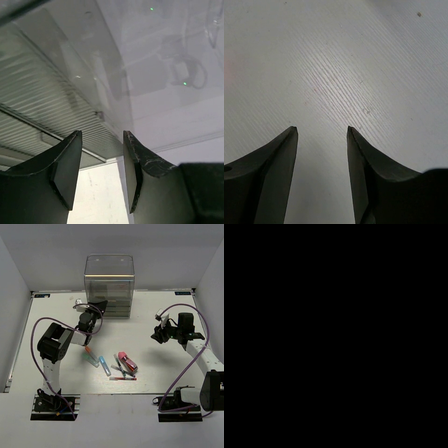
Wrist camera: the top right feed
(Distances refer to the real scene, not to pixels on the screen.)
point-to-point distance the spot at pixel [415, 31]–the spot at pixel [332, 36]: 117 millimeters.
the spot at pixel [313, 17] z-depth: 286 millimeters.
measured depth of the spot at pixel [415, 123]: 278 millimeters.
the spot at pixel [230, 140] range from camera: 262 millimeters.
